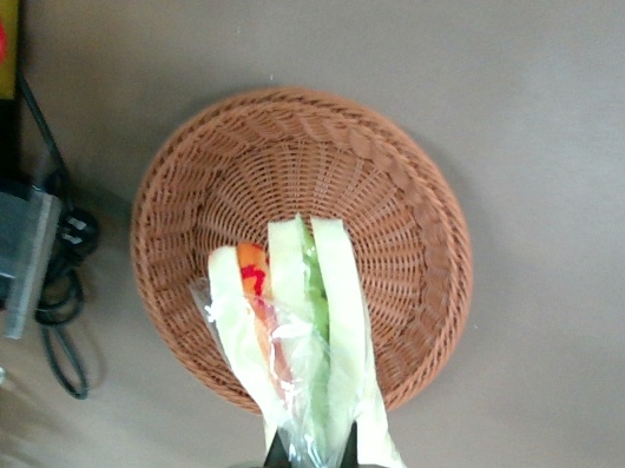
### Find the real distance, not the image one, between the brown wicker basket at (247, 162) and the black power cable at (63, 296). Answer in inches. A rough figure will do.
It comes to 10 in.

